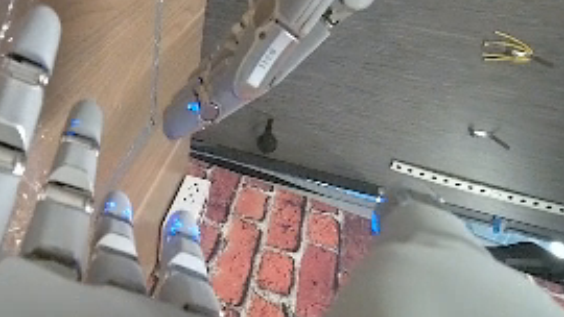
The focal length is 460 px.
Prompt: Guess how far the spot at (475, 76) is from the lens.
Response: 71.0 in

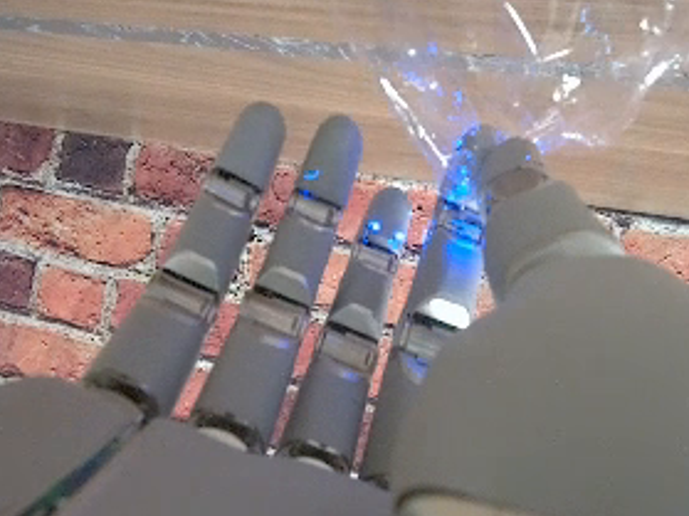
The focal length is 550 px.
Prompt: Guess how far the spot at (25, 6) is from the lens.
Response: 12.3 in

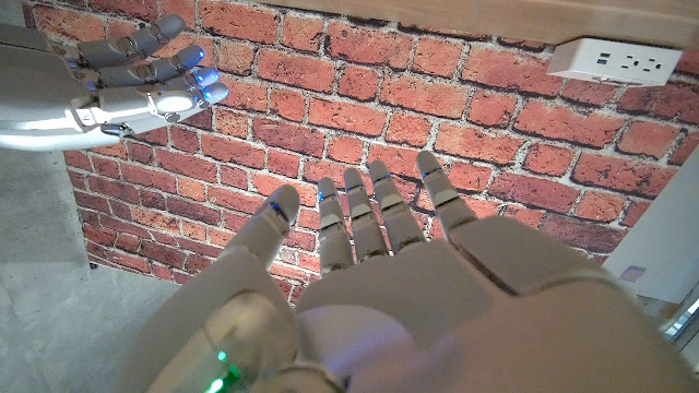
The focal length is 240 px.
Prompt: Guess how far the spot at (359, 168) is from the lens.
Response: 23.3 in

